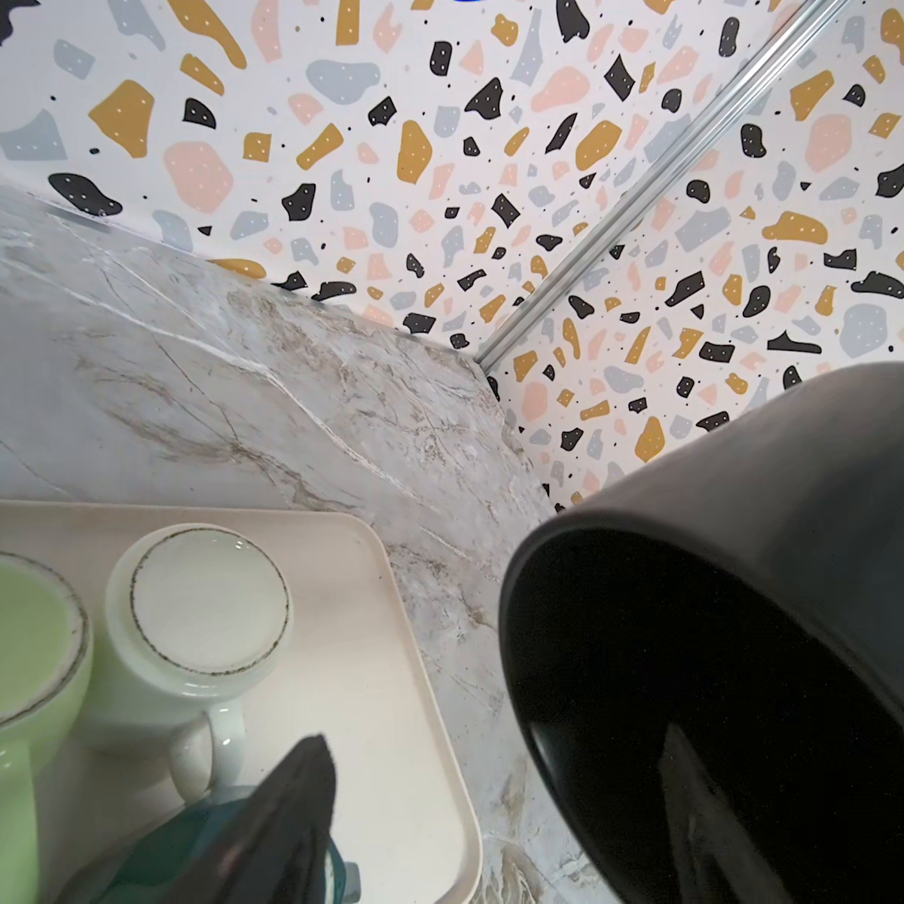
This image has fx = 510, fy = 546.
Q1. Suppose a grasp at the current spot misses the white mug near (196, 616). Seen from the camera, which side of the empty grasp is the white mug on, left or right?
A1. left

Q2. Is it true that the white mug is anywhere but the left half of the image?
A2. no

